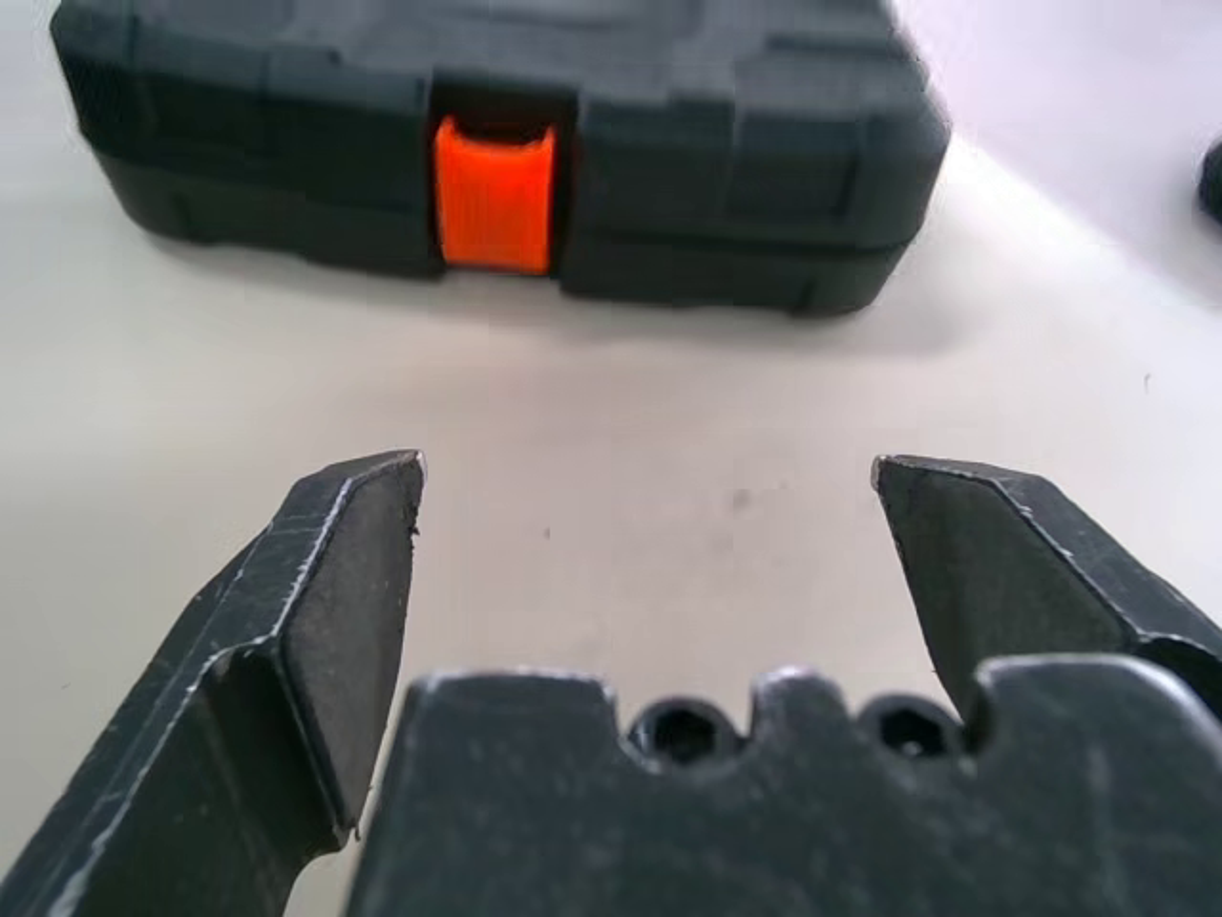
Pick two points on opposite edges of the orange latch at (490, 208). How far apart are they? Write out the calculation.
Real span ≈ 3.2 cm
Endpoints: (488, 266), (494, 142)
Apparent span = √((494 − 488)² + (266 − 142)²) = 124 px
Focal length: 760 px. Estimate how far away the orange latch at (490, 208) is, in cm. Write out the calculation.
Distance from the camera = focal length × real span / apparent span = 760 × 3.2 / 124 = 19.6 cm
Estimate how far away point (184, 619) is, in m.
0.062
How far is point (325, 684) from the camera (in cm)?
6.5
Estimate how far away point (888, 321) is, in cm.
22.7
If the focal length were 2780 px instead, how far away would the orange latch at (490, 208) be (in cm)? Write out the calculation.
Distance from the camera = focal length × real span / apparent span = 2780 × 3.2 / 124 = 71.7 cm
